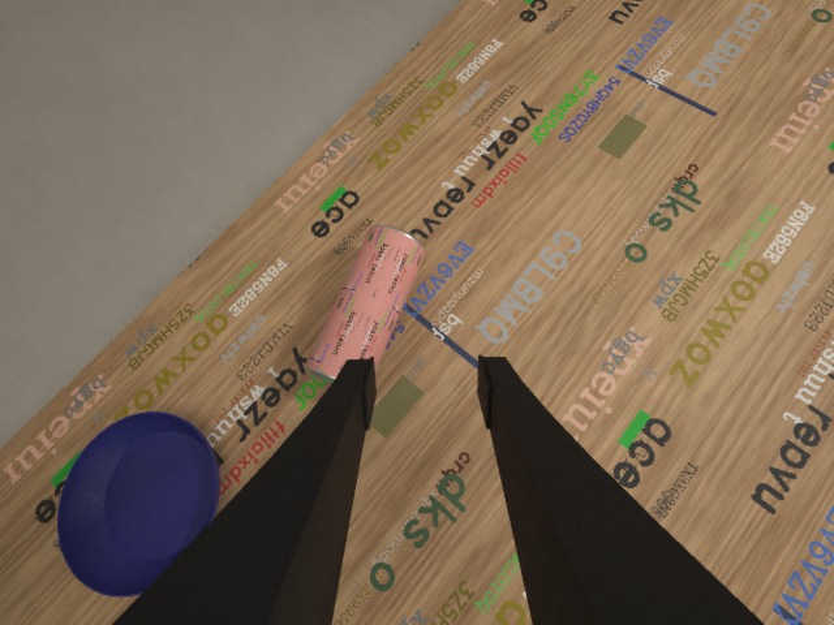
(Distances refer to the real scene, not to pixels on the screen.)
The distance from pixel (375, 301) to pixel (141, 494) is 10.0 inches.
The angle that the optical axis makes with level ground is 73 deg.
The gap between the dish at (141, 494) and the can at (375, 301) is 3.7 inches.
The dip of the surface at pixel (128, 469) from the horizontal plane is 0 deg.
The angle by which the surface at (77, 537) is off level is 60 deg.
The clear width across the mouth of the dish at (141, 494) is 5.0 inches.
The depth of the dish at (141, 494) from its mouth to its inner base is 0.9 inches.
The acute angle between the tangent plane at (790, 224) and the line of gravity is 90 deg.
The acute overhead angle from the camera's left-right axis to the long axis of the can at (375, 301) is 68 deg.
